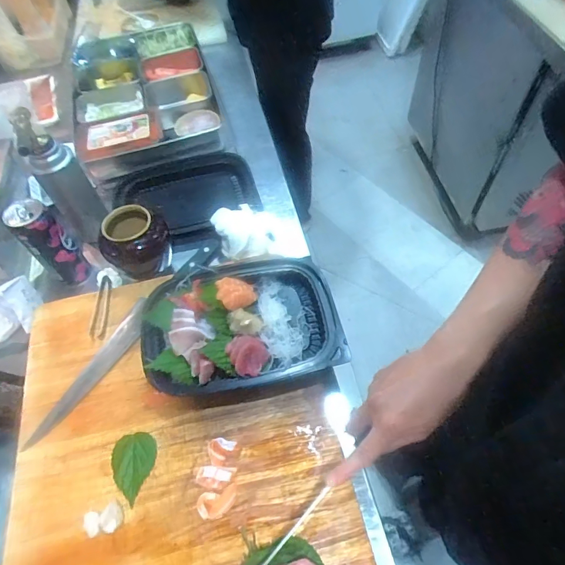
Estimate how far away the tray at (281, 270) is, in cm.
54.6
